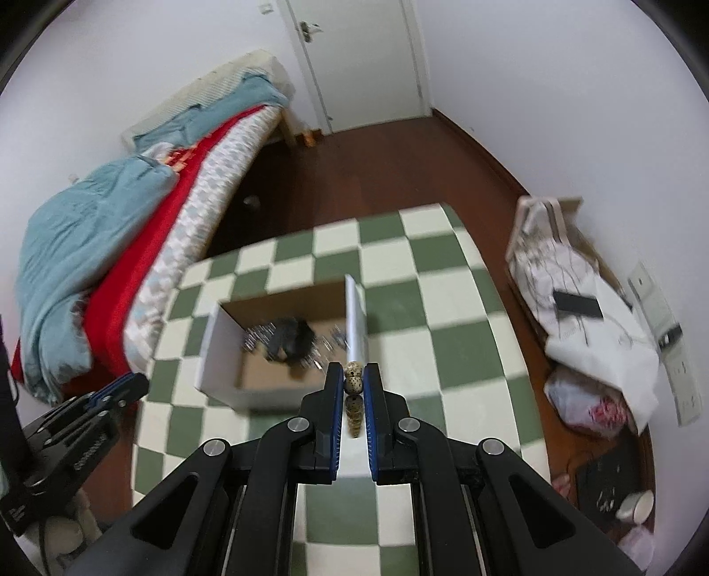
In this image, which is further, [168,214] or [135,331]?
[168,214]

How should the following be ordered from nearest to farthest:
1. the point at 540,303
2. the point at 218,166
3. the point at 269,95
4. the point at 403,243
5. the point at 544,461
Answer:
the point at 544,461 < the point at 403,243 < the point at 540,303 < the point at 218,166 < the point at 269,95

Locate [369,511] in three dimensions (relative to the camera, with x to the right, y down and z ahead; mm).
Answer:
(16, 205, 209)

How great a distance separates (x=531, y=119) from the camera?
28.02 inches

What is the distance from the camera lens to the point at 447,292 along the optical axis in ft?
1.10

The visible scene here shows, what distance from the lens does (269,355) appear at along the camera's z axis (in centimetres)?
27.9

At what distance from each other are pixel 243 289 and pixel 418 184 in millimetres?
1125

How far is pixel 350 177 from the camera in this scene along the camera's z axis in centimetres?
142.5

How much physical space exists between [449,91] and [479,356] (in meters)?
1.89

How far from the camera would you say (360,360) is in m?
0.24

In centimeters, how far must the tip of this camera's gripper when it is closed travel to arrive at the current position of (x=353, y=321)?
13.0

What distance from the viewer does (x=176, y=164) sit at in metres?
1.14

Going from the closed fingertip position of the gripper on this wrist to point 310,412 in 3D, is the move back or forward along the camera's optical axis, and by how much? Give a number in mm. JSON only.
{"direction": "back", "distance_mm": 45}

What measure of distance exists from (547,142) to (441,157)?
0.78 meters

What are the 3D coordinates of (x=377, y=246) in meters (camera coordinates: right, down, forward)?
(0.038, -0.084, 0.412)

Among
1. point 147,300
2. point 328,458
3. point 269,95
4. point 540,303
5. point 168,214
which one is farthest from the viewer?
point 269,95

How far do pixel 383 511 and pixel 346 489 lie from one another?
0.04 meters

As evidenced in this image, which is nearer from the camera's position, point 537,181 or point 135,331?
point 135,331

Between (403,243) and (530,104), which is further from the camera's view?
(530,104)

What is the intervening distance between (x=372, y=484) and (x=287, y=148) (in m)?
2.36

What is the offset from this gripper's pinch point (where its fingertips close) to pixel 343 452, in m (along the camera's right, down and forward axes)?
(-0.011, 0.119, 0.122)

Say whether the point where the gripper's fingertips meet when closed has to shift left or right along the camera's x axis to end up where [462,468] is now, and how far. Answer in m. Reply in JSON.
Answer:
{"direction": "right", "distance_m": 0.028}

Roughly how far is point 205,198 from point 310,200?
0.72 m

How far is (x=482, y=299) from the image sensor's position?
317mm

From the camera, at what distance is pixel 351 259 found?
407mm

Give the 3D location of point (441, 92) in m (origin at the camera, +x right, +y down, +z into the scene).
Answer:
(0.642, -1.509, 1.475)

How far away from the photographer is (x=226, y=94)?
1.43 m
